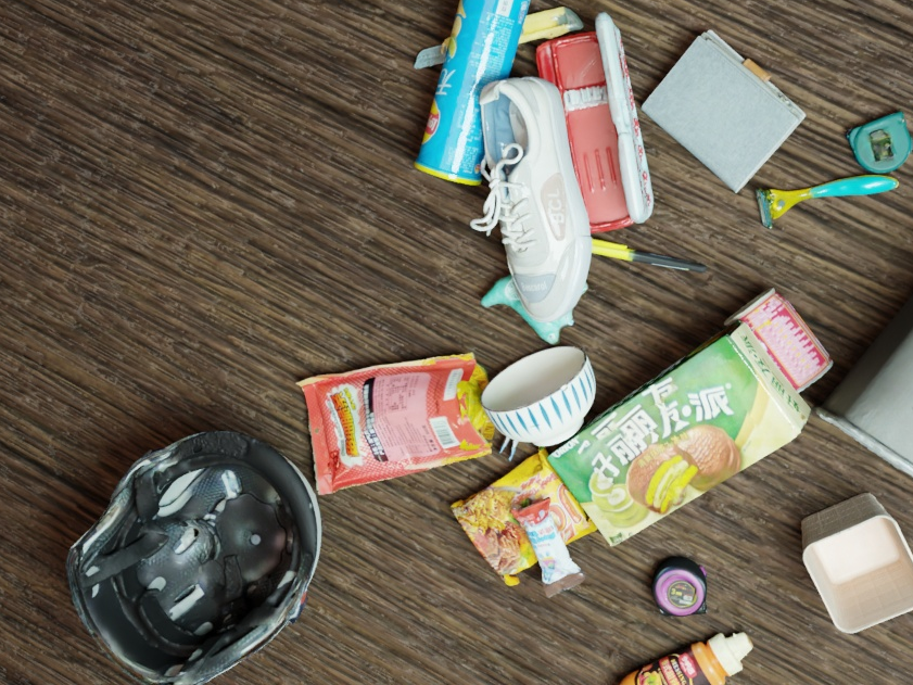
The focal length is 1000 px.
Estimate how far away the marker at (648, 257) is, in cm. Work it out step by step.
Opposite edges: (591, 245), (705, 270)
Actual size parallel to the image plane ≈ 11.9 cm
Apparent size = √((705 − 591)² + (270 − 245)²) = 117 px
Distance from the camera = focal length × actual size ÷ apparent size = 1000 × 11.9 ÷ 117 = 101.7 cm
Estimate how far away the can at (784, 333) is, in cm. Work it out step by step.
Opposite edges: (747, 303), (824, 375)
Actual size parallel to the image plane ≈ 10.2 cm
Apparent size = √((824 − 747)² + (375 − 303)²) = 105 px
Distance from the camera = focal length × actual size ÷ apparent size = 1000 × 10.2 ÷ 105 = 97.1 cm
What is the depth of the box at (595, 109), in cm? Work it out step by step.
Opposite edges: (575, 33), (617, 228)
Actual size parallel to the image plane ≈ 19.6 cm
Apparent size = √((617 − 575)² + (228 − 33)²) = 199 px
Distance from the camera = focal length × actual size ÷ apparent size = 1000 × 19.6 ÷ 199 = 98.5 cm
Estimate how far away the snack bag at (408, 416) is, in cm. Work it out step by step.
Opposite edges: (313, 460), (494, 429)
Actual size parallel to the image plane ≈ 19.5 cm
Apparent size = √((494 − 313)² + (460 − 429)²) = 184 px
Distance from the camera = focal length × actual size ÷ apparent size = 1000 × 19.5 ÷ 184 = 106.0 cm
